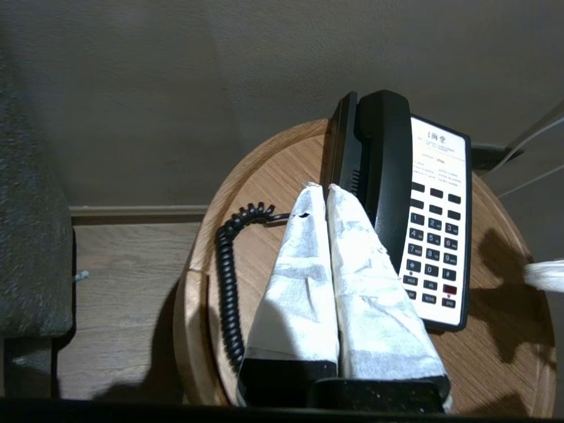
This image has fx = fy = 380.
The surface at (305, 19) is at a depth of 15.3 inches.
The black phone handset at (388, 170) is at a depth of 12.9 inches.
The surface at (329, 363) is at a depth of 2.8 inches.
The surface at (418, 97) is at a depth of 22.1 inches.
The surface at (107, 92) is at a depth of 17.4 inches.
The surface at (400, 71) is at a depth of 19.5 inches.
